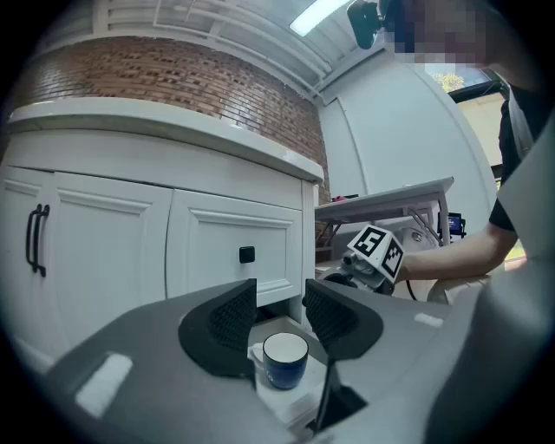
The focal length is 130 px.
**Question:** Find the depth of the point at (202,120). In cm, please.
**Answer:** It's 18.6 centimetres away.

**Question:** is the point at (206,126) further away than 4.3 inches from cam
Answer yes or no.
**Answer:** yes

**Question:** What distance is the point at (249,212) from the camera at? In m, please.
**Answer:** About 0.263 metres from the camera.

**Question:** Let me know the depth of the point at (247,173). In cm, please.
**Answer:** 27.3 centimetres or so.

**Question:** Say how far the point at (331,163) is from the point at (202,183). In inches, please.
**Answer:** Close to 59.1 inches.

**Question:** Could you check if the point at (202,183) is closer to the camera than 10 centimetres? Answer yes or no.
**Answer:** no

